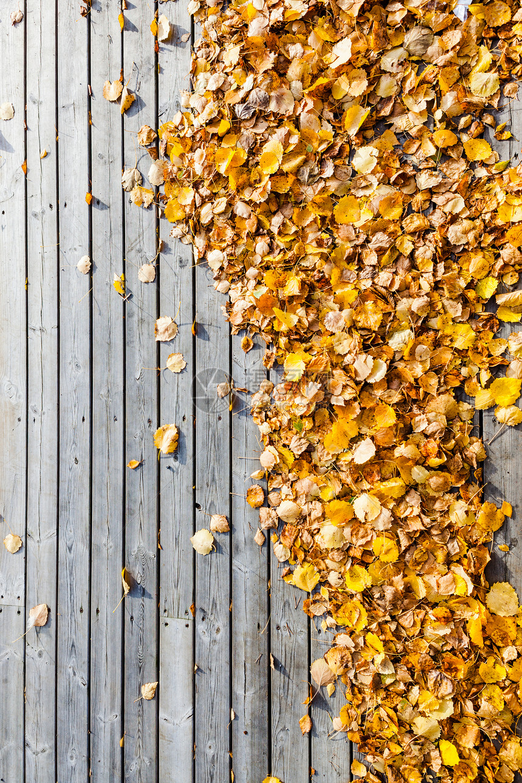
<question>So how far away from us is the weathered wood plank near <186, 451> in this picture in feet?</question>
<answer>4.6 feet</answer>
<question>At what distance from the camera does the gray wood plank near <139, 420> appear in feet?</question>
<answer>4.7 feet</answer>
